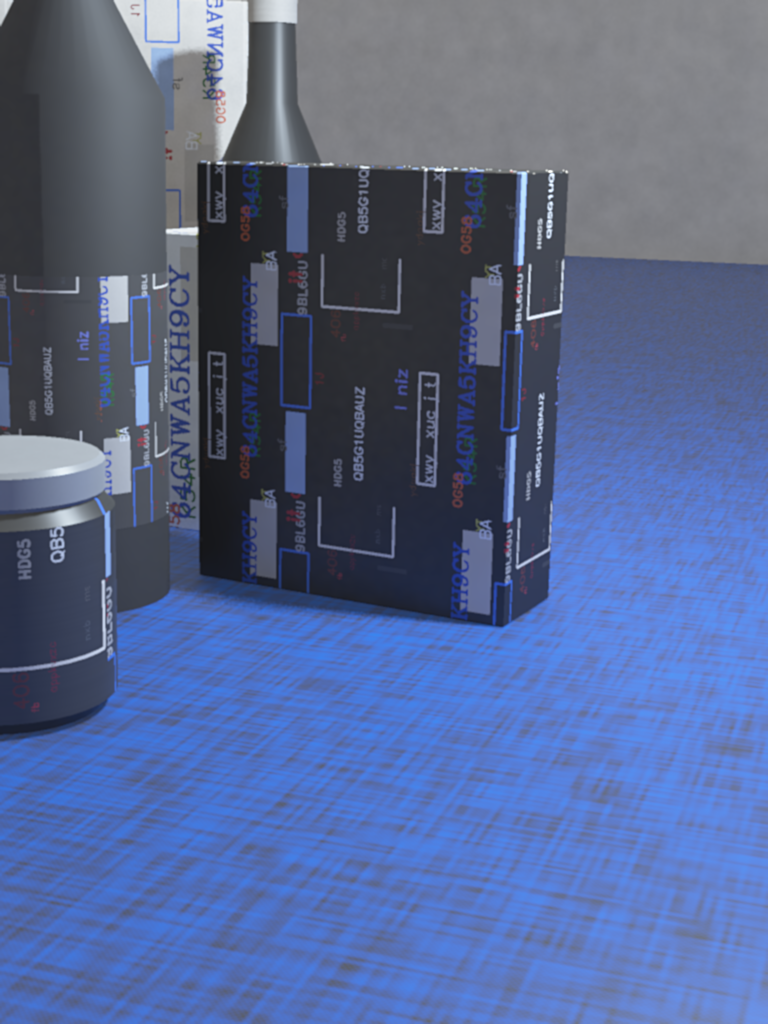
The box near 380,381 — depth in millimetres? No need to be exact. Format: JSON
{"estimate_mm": 722}
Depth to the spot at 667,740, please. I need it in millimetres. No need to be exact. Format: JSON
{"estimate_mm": 586}
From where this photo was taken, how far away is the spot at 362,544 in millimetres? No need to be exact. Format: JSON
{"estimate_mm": 743}
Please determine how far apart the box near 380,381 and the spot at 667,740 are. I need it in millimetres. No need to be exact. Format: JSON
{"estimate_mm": 227}
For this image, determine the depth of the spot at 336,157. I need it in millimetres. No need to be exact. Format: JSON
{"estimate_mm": 3254}
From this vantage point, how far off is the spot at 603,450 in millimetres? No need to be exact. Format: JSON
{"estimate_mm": 1140}
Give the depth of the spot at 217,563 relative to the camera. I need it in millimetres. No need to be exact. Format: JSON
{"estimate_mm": 785}
